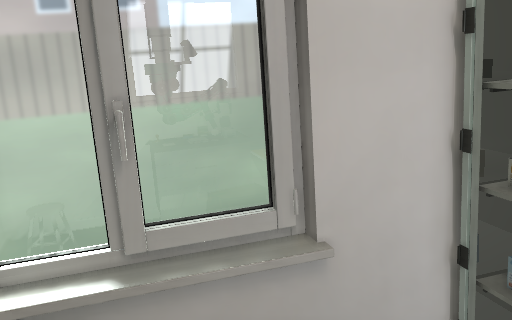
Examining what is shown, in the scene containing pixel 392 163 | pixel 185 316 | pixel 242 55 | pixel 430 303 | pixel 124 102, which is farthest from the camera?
pixel 242 55

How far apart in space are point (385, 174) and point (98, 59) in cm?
89.5

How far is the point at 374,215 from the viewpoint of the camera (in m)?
1.494

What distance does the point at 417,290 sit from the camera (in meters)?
1.597

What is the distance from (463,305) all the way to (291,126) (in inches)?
32.07

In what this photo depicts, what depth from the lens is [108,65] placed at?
1248mm

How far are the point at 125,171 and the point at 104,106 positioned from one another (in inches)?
7.20

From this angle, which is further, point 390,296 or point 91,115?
point 390,296

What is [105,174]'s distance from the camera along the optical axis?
4.322 feet

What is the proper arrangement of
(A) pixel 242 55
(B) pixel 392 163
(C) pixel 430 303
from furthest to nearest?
(A) pixel 242 55, (C) pixel 430 303, (B) pixel 392 163

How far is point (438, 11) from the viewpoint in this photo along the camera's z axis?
4.685 ft

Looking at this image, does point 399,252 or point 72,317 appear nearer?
point 72,317

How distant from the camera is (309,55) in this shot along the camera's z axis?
4.383 ft

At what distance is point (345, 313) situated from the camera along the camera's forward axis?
153.0 cm

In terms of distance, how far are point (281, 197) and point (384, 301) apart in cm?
49.8

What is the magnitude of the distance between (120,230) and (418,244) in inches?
36.91

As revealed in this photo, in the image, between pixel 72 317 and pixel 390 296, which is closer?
pixel 72 317

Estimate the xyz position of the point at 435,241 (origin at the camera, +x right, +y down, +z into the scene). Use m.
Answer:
(0.591, 0.268, 1.581)

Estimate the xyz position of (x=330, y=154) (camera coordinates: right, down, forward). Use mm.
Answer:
(219, -16, 1411)

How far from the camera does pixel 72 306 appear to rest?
3.976ft

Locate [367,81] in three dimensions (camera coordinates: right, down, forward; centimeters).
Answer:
(32.5, -22.9, 140.2)

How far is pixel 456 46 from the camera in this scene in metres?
1.468

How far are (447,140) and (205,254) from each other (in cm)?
83.5
